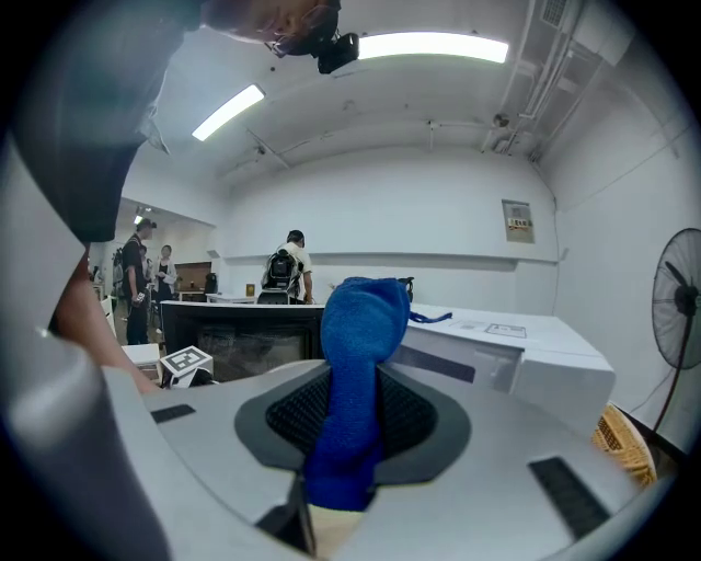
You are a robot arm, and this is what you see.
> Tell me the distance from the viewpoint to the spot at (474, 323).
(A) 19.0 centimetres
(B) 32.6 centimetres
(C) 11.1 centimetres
(A)
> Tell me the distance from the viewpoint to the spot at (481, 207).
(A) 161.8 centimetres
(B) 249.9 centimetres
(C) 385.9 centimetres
(A)
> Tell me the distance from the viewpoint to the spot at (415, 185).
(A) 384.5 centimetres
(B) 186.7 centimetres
(B)
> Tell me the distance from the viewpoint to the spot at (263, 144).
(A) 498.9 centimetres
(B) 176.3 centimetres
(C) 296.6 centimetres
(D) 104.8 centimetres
(B)
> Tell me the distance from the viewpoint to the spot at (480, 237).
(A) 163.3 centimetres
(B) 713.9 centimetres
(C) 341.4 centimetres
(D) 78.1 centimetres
(A)
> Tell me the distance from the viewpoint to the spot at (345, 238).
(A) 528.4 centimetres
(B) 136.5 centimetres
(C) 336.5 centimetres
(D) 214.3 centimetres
(D)
